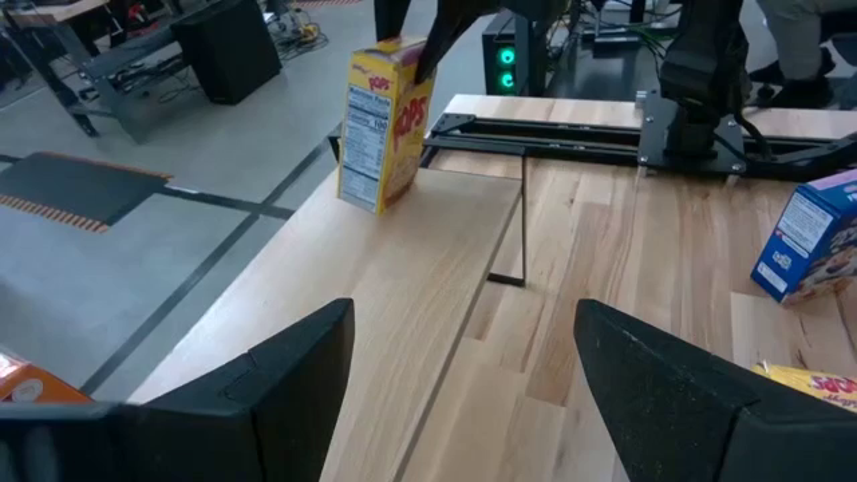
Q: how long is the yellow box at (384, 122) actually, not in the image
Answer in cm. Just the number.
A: 13.6
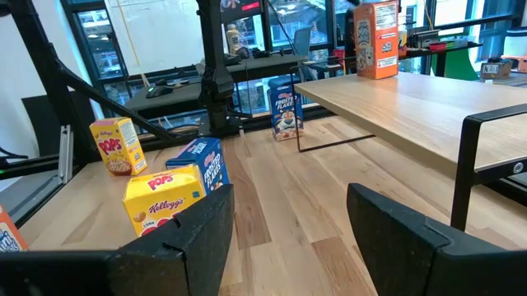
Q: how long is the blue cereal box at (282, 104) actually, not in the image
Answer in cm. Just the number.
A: 12.9
